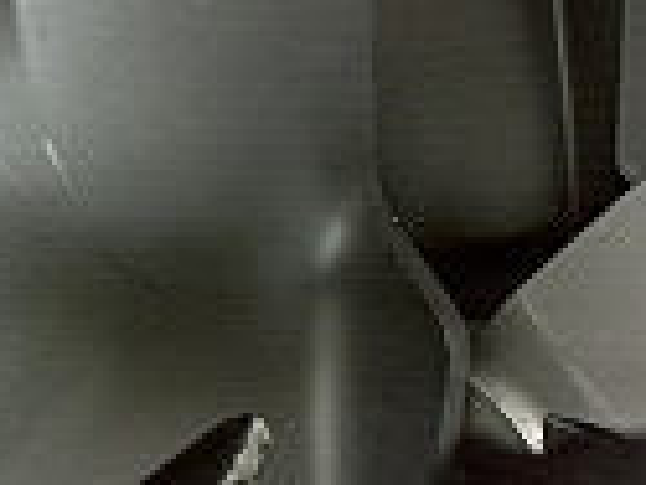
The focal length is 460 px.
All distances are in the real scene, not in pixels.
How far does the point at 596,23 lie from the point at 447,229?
0.176 metres

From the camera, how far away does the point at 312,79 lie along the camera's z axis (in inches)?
6.69

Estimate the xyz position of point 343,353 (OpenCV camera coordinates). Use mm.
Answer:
(8, 46, 191)

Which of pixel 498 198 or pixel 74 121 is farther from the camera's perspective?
pixel 498 198

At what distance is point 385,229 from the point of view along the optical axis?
0.186 metres

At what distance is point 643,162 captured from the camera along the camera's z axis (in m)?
0.308

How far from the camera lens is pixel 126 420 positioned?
0.491 ft

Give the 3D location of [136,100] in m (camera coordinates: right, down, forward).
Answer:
(-0.056, -0.043, 0.140)

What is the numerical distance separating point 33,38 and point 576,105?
1.016ft

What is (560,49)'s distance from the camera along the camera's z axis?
0.299 meters

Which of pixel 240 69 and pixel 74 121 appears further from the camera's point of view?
pixel 240 69

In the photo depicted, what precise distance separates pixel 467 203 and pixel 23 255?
0.213m

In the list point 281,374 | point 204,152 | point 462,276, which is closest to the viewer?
point 204,152

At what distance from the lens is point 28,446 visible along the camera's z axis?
0.135 meters

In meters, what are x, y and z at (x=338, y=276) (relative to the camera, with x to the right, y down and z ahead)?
(0.006, 0.013, 0.184)

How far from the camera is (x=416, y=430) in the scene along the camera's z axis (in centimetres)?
18.8

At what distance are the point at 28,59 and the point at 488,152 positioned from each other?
0.735 feet

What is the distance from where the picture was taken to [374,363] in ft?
0.625

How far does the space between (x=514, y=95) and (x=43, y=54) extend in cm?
24.4

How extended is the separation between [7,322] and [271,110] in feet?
0.346

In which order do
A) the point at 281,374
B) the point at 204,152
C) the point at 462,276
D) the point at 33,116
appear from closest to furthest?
1. the point at 33,116
2. the point at 204,152
3. the point at 281,374
4. the point at 462,276

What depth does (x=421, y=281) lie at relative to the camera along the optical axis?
0.179 m

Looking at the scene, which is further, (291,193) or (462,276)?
(462,276)
